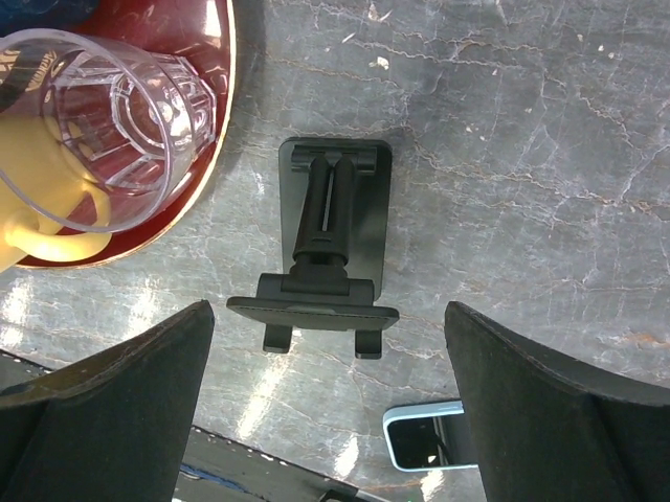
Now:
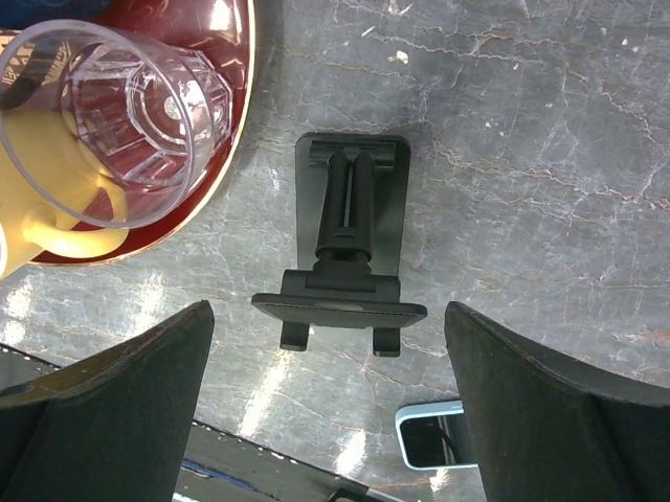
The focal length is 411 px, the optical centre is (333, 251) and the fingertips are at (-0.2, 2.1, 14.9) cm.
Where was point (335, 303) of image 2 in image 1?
[308, 306]
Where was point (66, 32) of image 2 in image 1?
[46, 41]
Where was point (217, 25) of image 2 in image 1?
[203, 31]
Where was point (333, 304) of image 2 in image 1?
[306, 308]
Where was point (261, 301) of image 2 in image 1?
[235, 304]
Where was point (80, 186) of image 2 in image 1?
[64, 191]
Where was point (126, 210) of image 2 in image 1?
[109, 214]
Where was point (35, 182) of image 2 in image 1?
[16, 187]
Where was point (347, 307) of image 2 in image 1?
[319, 311]
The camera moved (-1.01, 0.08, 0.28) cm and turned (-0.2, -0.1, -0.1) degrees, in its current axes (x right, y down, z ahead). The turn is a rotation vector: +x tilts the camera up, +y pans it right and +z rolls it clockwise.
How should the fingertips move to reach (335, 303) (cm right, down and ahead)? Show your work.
Match in image 1: (308, 306)
Lens distortion: small
Without the rotation = (308, 306) rotated by (0.2, 0.1, 0.1) degrees = (309, 304)
Disparity in x = 309 − 335 = -26 px
Pixels from centre = 309 − 333 = -24 px
Depth = (focal length × move right − pixels from centre × move ahead) / disparity = (411 × (-1.01) − (-24) × 0.28) / (-26) = (-415.11 − (-6.72)) / (-26) = -408.39 / (-26) = 15.7 cm
Right of the camera = (x − centre x) × depth / focal length = (335 − 333) × 15.7 / 411 = 0.1 cm
Down from the camera = (y − centre y) × depth / focal length = (303 − 251) × 15.7 / 411 = 2.0 cm
From the fingertips = (right, down, depth) − fingertips = (0.1, 2.0, 15.7) − (-0.2, 2.1, 14.9) = (0.3, -0.1, 0.8) cm
Would closing now pinch that exact spot? maybe
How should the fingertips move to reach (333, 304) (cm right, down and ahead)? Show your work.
Match in image 1: (306, 308)
Lens distortion: small
Without the rotation = (306, 308) rotated by (0.2, 0.1, 0.1) degrees = (307, 306)
Disparity in x = 307 − 333 = -26 px
Pixels from centre = 307 − 333 = -26 px
Depth = (focal length × move right − pixels from centre × move ahead) / disparity = (411 × (-1.01) − (-26) × 0.28) / (-26) = (-415.11 − (-7.28)) / (-26) = -407.83 / (-26) = 15.7 cm
Right of the camera = (x − centre x) × depth / focal length = (333 − 333) × 15.7 / 411 = 0.0 cm
Down from the camera = (y − centre y) × depth / focal length = (304 − 251) × 15.7 / 411 = 2.0 cm
From the fingertips = (right, down, depth) − fingertips = (0.0, 2.0, 15.7) − (-0.2, 2.1, 14.9) = (0.2, -0.1, 0.8) cm
Would closing now pinch that exact spot? maybe
